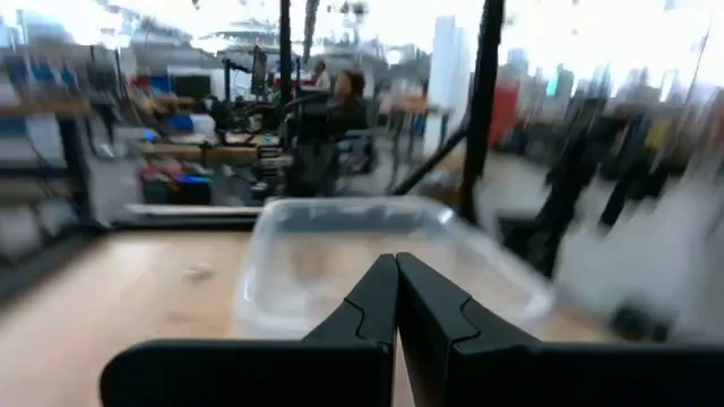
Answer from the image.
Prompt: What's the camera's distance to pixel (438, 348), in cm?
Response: About 6.5 centimetres from the camera.

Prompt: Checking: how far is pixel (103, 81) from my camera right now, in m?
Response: Somewhere near 3.516 metres.

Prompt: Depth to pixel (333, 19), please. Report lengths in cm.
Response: It's roughly 398.4 centimetres from the lens.

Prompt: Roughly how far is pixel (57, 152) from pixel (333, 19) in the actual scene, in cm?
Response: The distance is about 311.9 centimetres.

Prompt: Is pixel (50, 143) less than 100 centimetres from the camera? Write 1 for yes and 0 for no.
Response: 0

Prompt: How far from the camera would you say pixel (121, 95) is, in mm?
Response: It's roughly 3600 millimetres from the lens.

